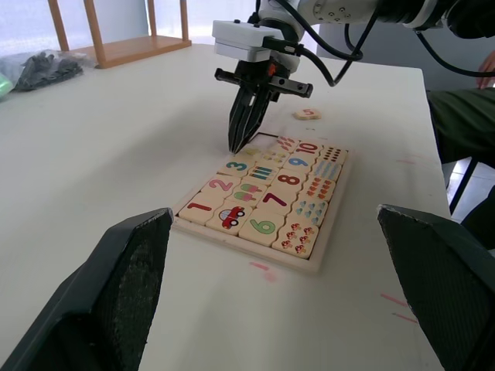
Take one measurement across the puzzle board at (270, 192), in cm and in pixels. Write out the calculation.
Actual size ≈ 12.1 cm
Edge pixels: (214, 173), (335, 214)
Size in the image = √((335 − 214)² + (214 − 173)²) = 128 px
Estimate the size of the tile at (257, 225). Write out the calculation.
Actual size ≈ 2.6 cm
Edge pixels: (246, 221), (277, 232)
Size in the image = √((277 − 246)² + (232 − 221)²) = 33 px
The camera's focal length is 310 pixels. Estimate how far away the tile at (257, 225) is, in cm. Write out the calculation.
Distance = focal length × actual size / size in the image = 310 × 2.6 / 33 = 24.4 cm
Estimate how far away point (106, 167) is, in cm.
30.8
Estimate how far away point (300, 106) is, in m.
0.477
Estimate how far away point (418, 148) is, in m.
0.371
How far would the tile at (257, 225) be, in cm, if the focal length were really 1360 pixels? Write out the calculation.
Distance = focal length × actual size / size in the image = 1360 × 2.6 / 33 = 107.2 cm
